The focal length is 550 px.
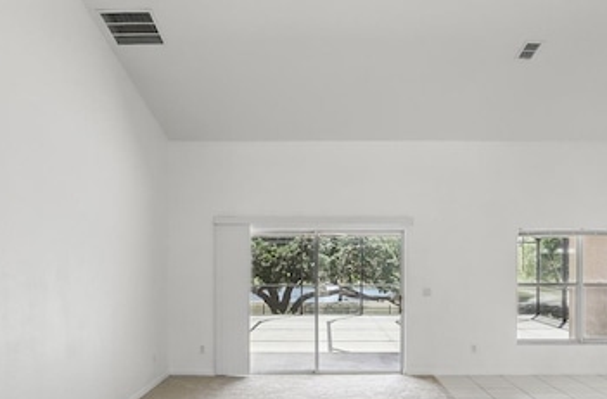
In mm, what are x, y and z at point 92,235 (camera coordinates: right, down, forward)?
(-1740, 312, 4566)

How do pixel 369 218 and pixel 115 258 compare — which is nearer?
pixel 115 258

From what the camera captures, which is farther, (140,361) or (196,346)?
(196,346)

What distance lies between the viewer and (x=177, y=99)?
601 centimetres

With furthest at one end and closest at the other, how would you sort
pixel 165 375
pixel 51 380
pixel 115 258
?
pixel 165 375, pixel 115 258, pixel 51 380

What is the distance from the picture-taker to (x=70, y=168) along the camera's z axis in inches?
165

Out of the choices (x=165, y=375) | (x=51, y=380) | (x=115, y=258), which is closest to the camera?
(x=51, y=380)

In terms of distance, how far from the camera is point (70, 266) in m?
4.13

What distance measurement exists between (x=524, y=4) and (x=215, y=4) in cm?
246

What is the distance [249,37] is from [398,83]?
62.9 inches

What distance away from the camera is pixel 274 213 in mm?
6822

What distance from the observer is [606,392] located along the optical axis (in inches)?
222

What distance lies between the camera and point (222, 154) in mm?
6923

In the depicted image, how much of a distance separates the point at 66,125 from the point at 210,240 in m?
2.90

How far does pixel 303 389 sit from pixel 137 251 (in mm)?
2313

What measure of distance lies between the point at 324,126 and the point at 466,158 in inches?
72.1

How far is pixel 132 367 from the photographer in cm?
540

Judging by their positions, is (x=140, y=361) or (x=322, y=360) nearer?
(x=140, y=361)

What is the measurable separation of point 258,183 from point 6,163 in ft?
12.2

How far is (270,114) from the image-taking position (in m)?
6.31

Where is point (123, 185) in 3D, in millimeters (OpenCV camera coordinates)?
(-1725, -117, 5351)

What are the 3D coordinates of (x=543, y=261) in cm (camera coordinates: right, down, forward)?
(307, 80, 685)

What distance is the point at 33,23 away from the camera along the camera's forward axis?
149 inches
